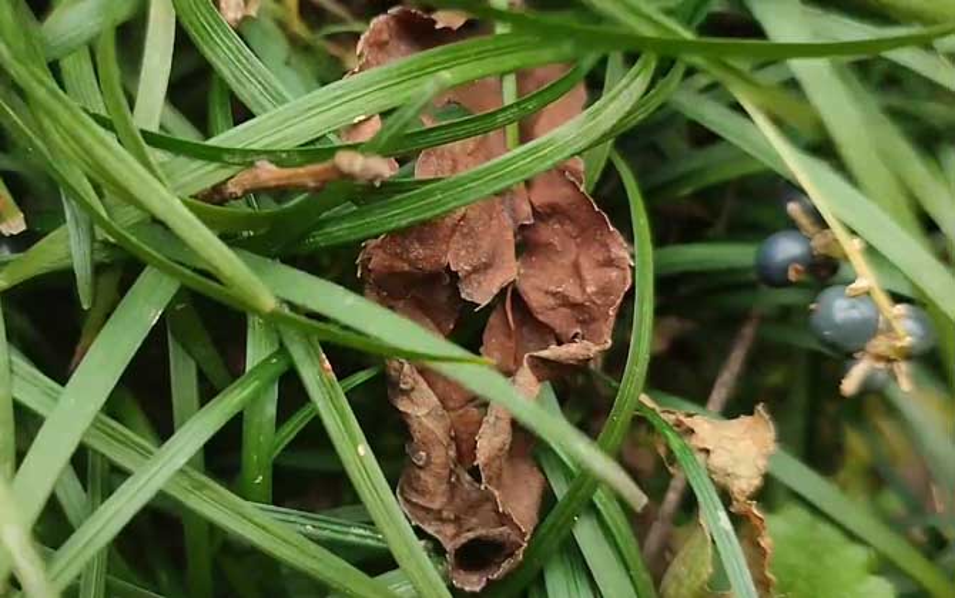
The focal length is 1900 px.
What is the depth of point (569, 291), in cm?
23.4
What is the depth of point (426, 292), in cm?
23.1
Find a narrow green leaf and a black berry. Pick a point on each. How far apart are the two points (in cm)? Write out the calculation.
Narrow green leaf: at (620, 400), depth ~ 22.6 cm
Black berry: at (844, 319), depth ~ 23.8 cm
Difference in the image plane ~ 3.1 cm
Depth difference = 23.8 - 22.6 = 1.2 cm
Distance = sqrt(difference in the image plane**2 + depth difference**2) = sqrt(3.1**2 + 1.2**2) = 3.3 cm
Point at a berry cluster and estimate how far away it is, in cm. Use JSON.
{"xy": [844, 303], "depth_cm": 23.9}
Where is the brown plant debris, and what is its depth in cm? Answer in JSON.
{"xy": [520, 325], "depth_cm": 23.4}
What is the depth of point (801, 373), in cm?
26.7
